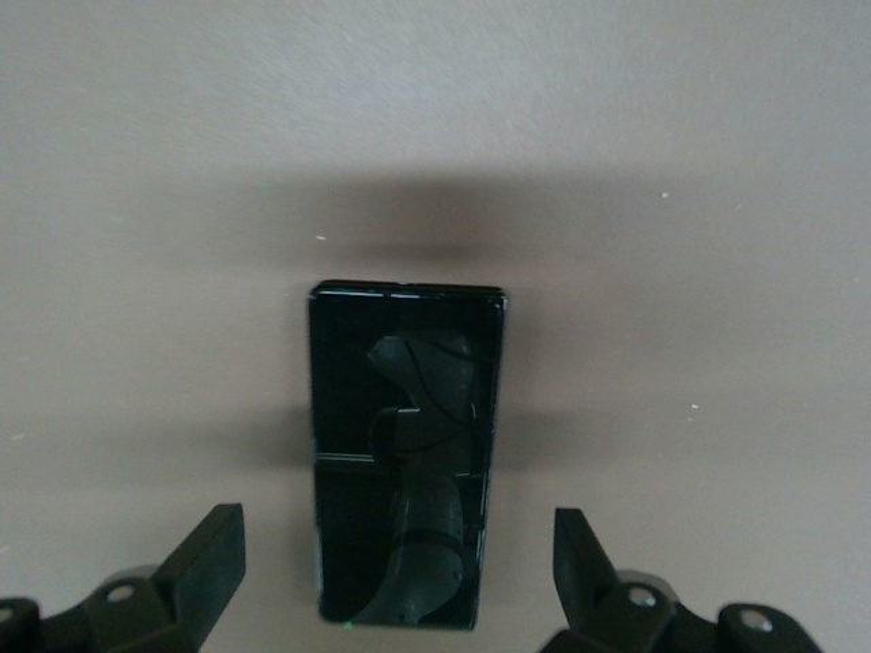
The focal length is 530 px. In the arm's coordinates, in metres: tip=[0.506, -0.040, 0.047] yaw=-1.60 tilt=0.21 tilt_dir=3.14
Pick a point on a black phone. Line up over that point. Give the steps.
Black phone: pixel (406, 354)
Going straight down, the gripper lands at: (409, 449)
Gap right in the image: about 0.000 m
Gap up in the image: about 0.039 m
Image right, in the arm's axes = (cos(yaw), sin(yaw)) = (cos(-1.60), sin(-1.60)) = (-0.029, -1.000)
Image up, in the arm's axes = (-sin(yaw), cos(yaw)) = (1.000, -0.029)
Move = gap right * image right + gap up * image up = 0.000 * (-0.029, -1.000) + 0.039 * (1.000, -0.029) = (0.039, -0.001) m
Goal = tip + move = (0.506, -0.040) + (0.039, -0.001) = (0.545, -0.041) m
Distance to move = sqrt(0.039^2 + (-0.001)^2) = 0.039 m
Lined up before moving (within 0.02 m)? 0.039 >= 0.02, so no
